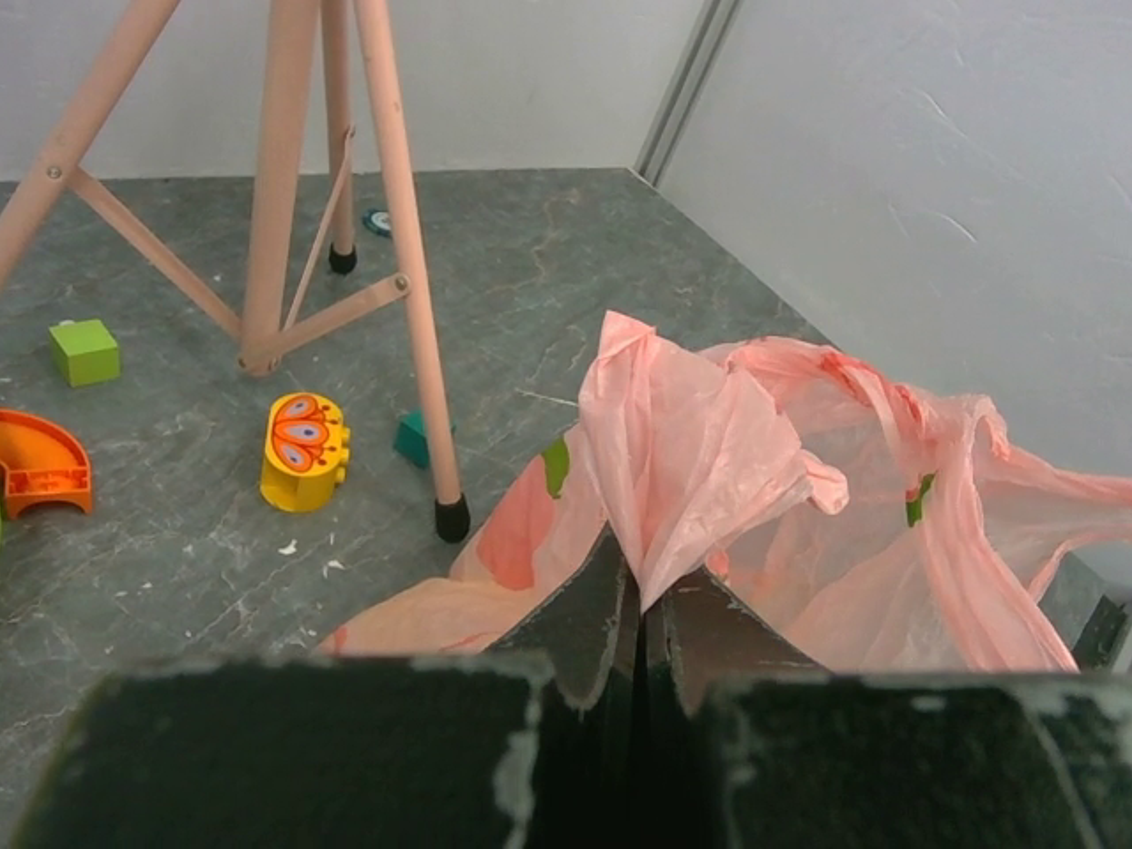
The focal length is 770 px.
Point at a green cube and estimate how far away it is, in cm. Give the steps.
Position in the image: (84, 345)
Opposite edges: (80, 323), (93, 383)
Size in pixels = sqrt((93 - 80)**2 + (383 - 323)**2) = 61 px
True size ~ 3.4 cm
Depth = focal length * true size / size in pixels = 770 * 3.4 / 61 = 42.9 cm
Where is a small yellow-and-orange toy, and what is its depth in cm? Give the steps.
Position in the image: (308, 441)
Opposite edges: (300, 511), (313, 393)
Size in pixels = sqrt((313 - 300)**2 + (511 - 393)**2) = 119 px
True size ~ 6.9 cm
Depth = focal length * true size / size in pixels = 770 * 6.9 / 119 = 44.6 cm
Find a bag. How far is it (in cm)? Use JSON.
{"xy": [786, 469], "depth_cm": 10.9}
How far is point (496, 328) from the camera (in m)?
0.61
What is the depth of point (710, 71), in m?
0.89
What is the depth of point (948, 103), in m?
0.73
